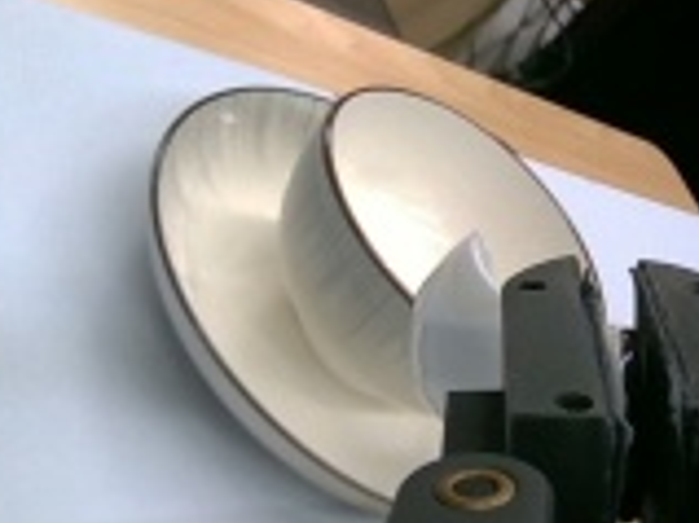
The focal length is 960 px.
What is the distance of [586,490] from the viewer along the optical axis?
0.080 m

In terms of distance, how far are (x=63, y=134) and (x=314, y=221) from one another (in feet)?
0.340

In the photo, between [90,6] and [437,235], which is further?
[90,6]

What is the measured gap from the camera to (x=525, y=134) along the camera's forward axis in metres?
0.623

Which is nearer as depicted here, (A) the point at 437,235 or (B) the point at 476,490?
(B) the point at 476,490

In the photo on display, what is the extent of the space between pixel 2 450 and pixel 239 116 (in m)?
0.152

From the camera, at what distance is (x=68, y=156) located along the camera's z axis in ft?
1.089

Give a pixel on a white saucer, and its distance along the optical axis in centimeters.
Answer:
(222,274), 32.9 centimeters

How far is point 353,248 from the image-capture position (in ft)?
0.887

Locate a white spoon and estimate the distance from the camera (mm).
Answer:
[463,318], 168 mm

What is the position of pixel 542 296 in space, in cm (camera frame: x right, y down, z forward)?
(2.3, 0.4, 10.9)

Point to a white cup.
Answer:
[384,235]

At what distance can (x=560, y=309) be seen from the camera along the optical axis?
103mm

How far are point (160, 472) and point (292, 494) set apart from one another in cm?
4.1

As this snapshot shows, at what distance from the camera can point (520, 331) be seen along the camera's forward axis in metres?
0.097

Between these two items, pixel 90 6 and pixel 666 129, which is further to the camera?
pixel 666 129

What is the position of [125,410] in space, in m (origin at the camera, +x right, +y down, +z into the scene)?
(-0.061, 0.042, 0.279)

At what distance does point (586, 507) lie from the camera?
0.081m

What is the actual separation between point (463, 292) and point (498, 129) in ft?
1.460

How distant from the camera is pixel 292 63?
49.8 cm
